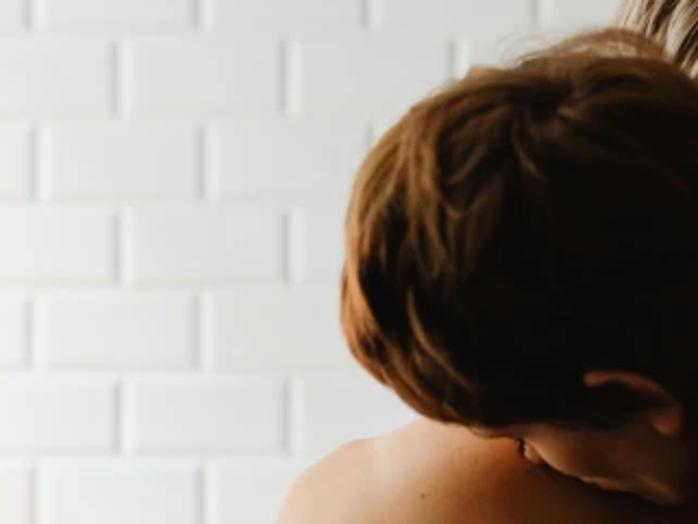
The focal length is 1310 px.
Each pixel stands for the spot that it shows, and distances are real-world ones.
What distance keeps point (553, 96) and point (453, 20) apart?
3.63 ft

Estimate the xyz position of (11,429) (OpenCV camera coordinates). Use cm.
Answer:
(-43, 21, 166)

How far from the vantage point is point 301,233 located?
1.66 m

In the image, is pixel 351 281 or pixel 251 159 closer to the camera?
pixel 351 281

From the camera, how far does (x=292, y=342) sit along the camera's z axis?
1.66 metres

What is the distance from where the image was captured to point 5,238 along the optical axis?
1.66m

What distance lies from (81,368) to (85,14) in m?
0.45

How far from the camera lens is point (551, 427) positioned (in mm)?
649

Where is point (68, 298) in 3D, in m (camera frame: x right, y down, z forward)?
(-0.36, 0.05, 1.66)

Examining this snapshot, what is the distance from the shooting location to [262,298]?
5.44ft

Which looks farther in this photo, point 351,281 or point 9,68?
point 9,68

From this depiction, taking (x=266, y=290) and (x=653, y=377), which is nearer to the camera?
(x=653, y=377)

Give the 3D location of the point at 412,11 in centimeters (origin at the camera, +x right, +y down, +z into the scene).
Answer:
(8, -31, 167)

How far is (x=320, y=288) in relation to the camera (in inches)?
65.6

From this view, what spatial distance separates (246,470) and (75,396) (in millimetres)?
239

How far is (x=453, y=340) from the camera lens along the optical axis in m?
0.59

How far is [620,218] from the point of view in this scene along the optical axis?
574mm

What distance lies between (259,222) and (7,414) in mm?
406

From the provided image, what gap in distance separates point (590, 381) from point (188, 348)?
1.09m

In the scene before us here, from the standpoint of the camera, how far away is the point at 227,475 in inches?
65.2

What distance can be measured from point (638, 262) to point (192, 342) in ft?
3.71
